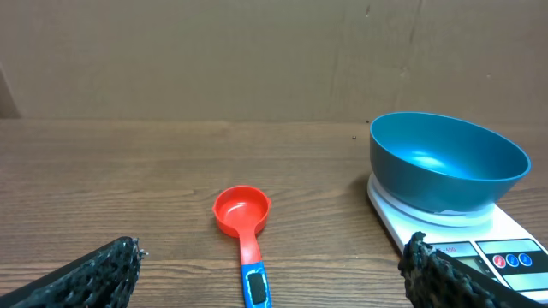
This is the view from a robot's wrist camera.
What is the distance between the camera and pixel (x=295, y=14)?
20.4 inches.

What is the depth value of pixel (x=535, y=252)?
11.4 inches.

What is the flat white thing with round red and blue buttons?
It looks like a digital kitchen scale.

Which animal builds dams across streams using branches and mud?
The beaver.

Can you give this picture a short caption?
A scoop and a bowl on a scale sit on a wooden table in front of the gripper.

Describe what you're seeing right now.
I see a red scoop with a blue handle on a wooden table, a blue bowl on a white scale to the right, and my dark gripper fingers at the bottom edges.

